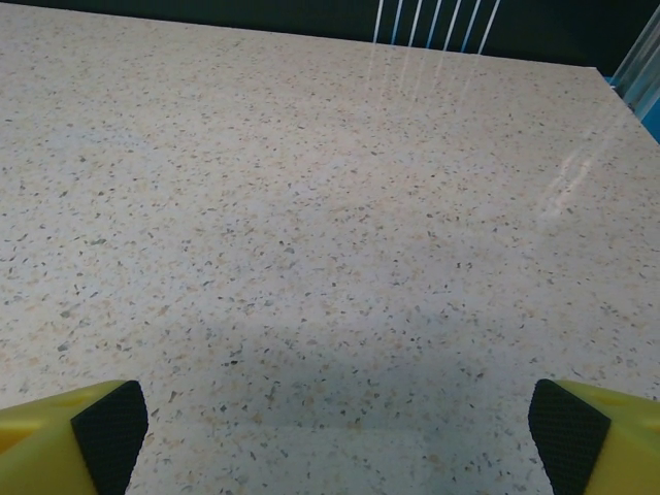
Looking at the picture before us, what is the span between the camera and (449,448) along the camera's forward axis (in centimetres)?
16.5

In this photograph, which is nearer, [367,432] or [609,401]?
[609,401]

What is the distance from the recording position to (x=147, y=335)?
183 mm

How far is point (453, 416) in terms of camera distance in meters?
0.173

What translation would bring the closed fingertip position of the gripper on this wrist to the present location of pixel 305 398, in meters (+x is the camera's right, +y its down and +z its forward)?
(-0.012, 0.028, 0.079)

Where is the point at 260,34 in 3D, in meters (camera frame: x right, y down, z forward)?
(-0.070, -0.213, 0.392)

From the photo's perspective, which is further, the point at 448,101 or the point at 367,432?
the point at 448,101

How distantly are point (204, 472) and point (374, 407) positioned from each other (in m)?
0.072

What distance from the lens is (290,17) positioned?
40.1 centimetres

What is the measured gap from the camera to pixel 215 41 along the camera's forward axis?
375mm

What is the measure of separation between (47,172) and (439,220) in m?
0.241

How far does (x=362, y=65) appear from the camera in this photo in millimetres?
372

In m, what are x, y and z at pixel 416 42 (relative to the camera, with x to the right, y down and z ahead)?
(0.088, -0.218, 0.418)

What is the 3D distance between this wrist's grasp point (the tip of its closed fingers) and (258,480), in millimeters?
82

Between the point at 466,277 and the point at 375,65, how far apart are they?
244mm

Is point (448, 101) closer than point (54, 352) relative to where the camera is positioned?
No

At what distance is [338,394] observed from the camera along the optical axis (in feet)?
0.573

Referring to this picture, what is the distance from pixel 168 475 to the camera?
0.487 feet

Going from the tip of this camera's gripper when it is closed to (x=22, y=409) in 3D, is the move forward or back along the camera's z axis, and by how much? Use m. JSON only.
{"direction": "back", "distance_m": 0.019}

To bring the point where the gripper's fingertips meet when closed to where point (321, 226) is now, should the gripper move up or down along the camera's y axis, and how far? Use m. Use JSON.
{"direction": "up", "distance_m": 0.049}

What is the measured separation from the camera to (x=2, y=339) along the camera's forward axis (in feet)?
0.573

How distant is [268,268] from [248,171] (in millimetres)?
80

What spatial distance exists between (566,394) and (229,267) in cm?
16.7

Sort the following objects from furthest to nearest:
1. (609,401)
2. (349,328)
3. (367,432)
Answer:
(349,328) > (367,432) > (609,401)

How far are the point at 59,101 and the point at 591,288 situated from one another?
374mm

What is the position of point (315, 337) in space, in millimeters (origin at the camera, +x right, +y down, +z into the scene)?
(-8, 41, 191)

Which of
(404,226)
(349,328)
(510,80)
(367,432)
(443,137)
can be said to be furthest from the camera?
(510,80)
